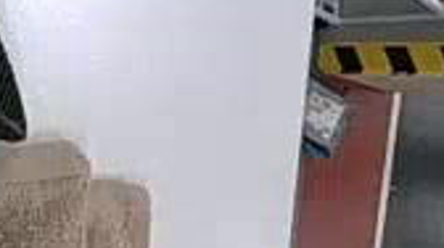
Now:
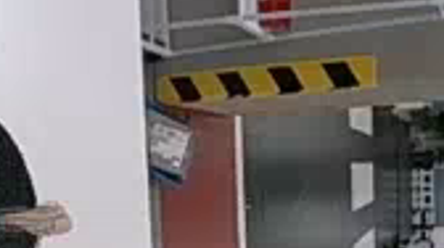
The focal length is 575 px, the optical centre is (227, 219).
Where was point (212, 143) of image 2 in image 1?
[366, 119]
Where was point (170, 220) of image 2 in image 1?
[310, 191]
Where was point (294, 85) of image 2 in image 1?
out of view
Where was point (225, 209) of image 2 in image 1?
[368, 188]
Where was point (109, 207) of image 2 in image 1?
[256, 184]
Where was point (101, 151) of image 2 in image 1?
[256, 127]
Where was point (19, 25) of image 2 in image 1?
out of view
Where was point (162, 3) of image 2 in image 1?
out of view
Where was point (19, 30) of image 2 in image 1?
out of view
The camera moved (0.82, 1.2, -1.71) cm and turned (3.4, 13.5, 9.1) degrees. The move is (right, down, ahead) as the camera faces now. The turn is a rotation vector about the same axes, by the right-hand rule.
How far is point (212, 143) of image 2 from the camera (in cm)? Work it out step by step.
In image 1: (366, 119)
Lens distortion: small
With the camera's turn undone = (366, 119) rotated by (-3.4, -13.5, -9.1) degrees = (214, 146)
Parallax in y = 146 - 143 = 3 px, too small to triangulate
Depth ≈ 271.1 cm
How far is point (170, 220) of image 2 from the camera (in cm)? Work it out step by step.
In image 1: (310, 191)
Lens distortion: small
With the camera's turn undone = (310, 191) rotated by (-3.4, -13.5, -9.1) degrees = (172, 223)
Parallax in y = 223 - 220 = 3 px, too small to triangulate
Depth ≈ 228.7 cm
